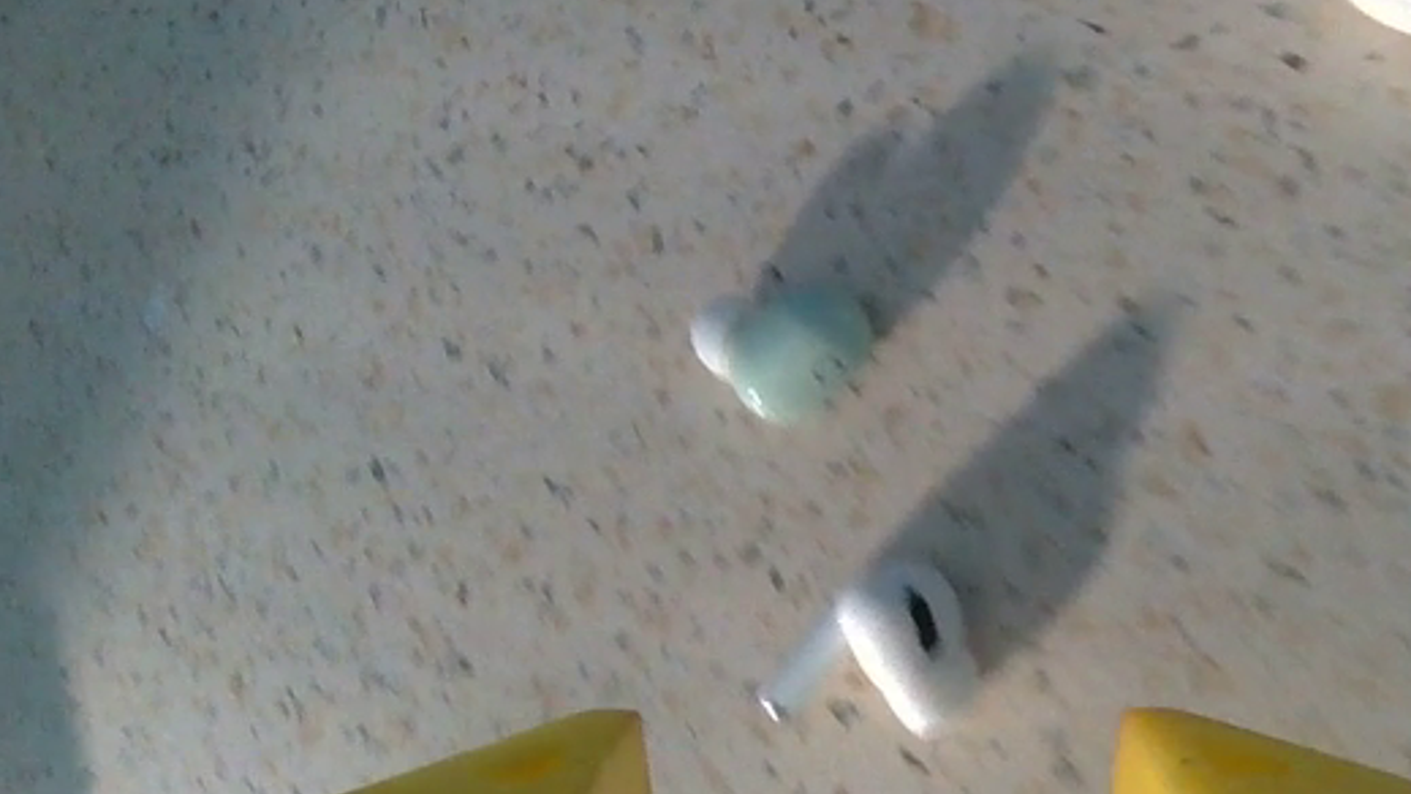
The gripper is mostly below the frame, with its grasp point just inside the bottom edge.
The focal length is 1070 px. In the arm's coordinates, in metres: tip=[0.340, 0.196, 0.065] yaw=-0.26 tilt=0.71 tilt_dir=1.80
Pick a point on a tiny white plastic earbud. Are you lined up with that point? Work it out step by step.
Tiny white plastic earbud: pixel (898, 618)
Spot straight below the gripper: (1029, 686)
Offset right in the image ≈ -0.013 m
Offset up in the image ≈ 0.009 m
Image right, in the arm's axes = (cos(yaw), sin(yaw)) = (cos(-0.26), sin(-0.26)) = (0.966, -0.257)
Image up, in the arm's axes = (-sin(yaw), cos(yaw)) = (0.257, 0.966)
Move = offset right * image right + offset up * image up = -0.013 * (0.966, -0.257) + 0.009 * (0.257, 0.966) = (-0.010, 0.012) m
Target = tip + move = (0.340, 0.196) + (-0.010, 0.012) = (0.330, 0.208) m
Distance to move = sqrt((-0.010)^2 + 0.012^2) = 0.016 m
Lined up (within 0.02 m)? 0.016 < 0.02, so yes
